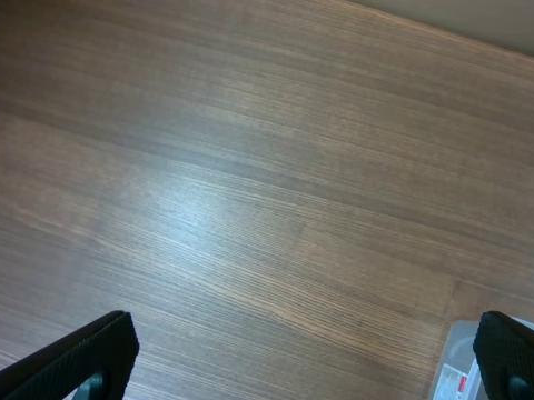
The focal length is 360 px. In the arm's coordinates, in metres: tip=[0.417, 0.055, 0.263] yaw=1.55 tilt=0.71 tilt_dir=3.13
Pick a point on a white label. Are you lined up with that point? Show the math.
White label: pixel (453, 378)
Spot straight below the gripper: (309, 302)
Offset right in the image ≈ 0.138 m
Offset up in the image ≈ -0.069 m
Image right, in the arm's axes = (cos(yaw), sin(yaw)) = (cos(1.55), sin(1.55)) = (0.021, 1.000)
Image up, in the arm's axes = (-sin(yaw), cos(yaw)) = (-1.000, 0.021)
Move = offset right · image right + offset up · image up = 0.138 · (0.021, 1.000) + (-0.069) · (-1.000, 0.021) = (0.072, 0.137) m
New position = tip + move = (0.417, 0.055) + (0.072, 0.137) = (0.489, 0.192) m
Distance to move = √(0.072² + 0.137²) = 0.155 m
Lined up (within 0.02 m)? 0.155 ≥ 0.02, so no
